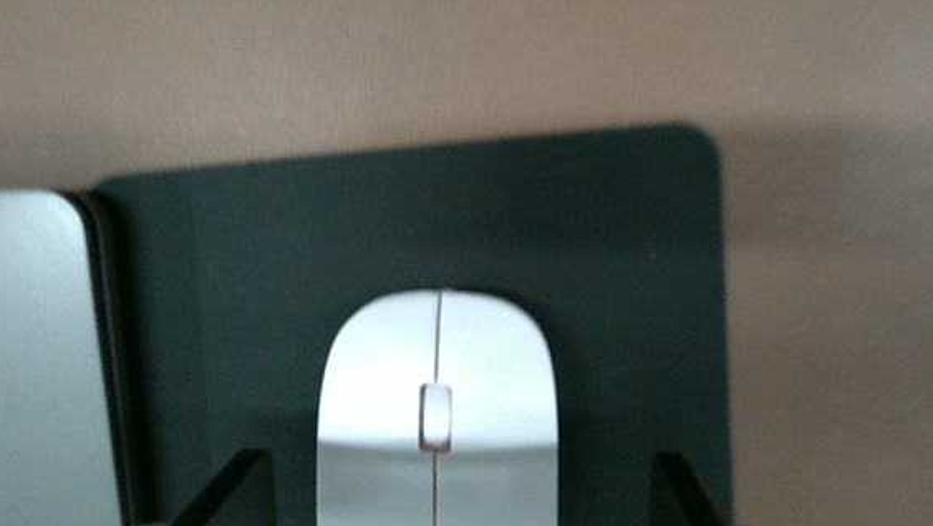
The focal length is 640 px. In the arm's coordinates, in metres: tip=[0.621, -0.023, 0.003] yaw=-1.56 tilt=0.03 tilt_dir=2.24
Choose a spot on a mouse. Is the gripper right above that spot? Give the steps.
Mouse: pixel (439, 462)
Spot straight below the gripper: (462, 487)
Gap right in the image ≈ -0.004 m
Gap up in the image ≈ 0.013 m
Image right, in the arm's axes = (cos(yaw), sin(yaw)) = (cos(-1.56), sin(-1.56)) = (0.011, -1.000)
Image up, in the arm's axes = (-sin(yaw), cos(yaw)) = (1.000, 0.011)
Move = gap right × image right + gap up × image up = -0.004 × (0.011, -1.000) + 0.013 × (1.000, 0.011) = (0.013, 0.004) m
New position = tip + move = (0.621, -0.023) + (0.013, 0.004) = (0.634, -0.019) m
Length of the move = √(0.013² + 0.004²) = 0.014 m
Lined up (within 0.02 m)? 0.014 < 0.02, so yes
